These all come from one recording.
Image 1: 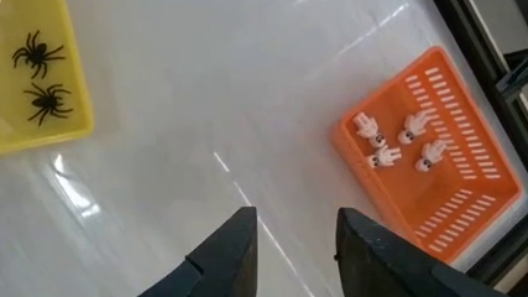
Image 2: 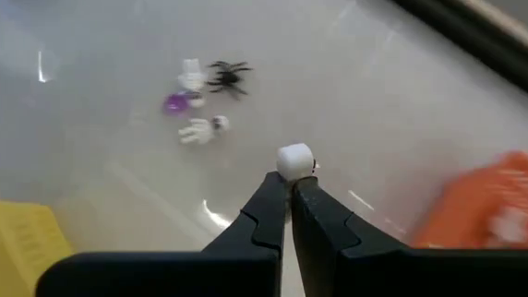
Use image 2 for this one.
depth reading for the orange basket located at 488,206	21.1 cm.
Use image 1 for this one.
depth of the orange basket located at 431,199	37.9 cm.
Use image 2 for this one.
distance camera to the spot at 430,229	21.0 cm.
